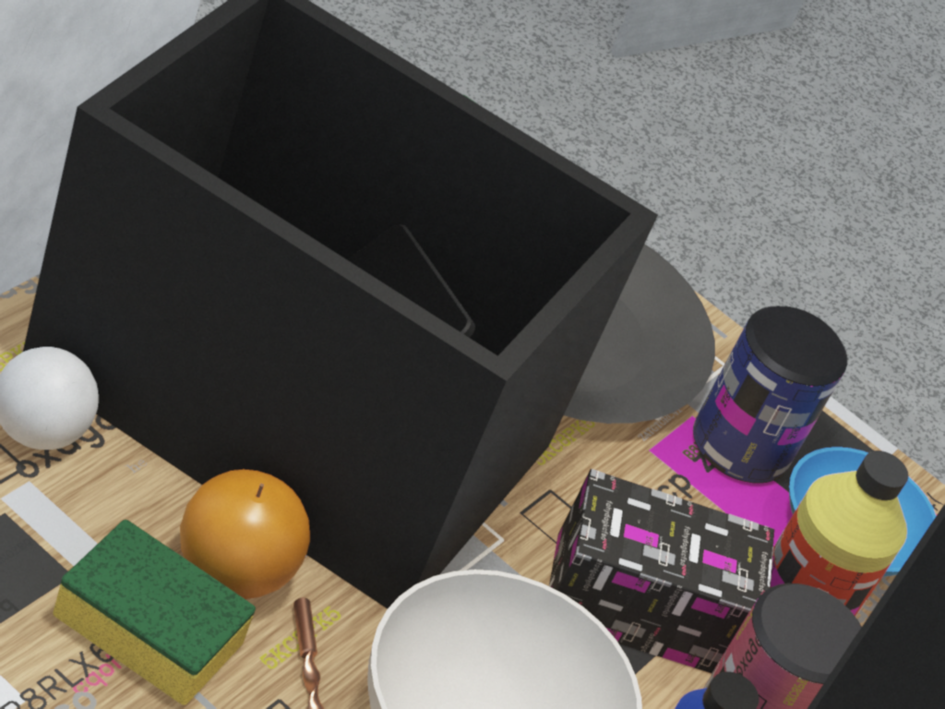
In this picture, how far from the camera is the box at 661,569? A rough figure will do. 5 ft
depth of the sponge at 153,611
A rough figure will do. 4 ft
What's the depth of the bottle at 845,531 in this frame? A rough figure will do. 5 ft
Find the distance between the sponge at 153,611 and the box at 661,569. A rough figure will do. 1 ft
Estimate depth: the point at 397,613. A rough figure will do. 4 ft
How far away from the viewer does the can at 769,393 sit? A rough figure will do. 5 ft
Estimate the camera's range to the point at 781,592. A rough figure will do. 4 ft
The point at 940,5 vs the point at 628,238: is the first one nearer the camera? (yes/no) No
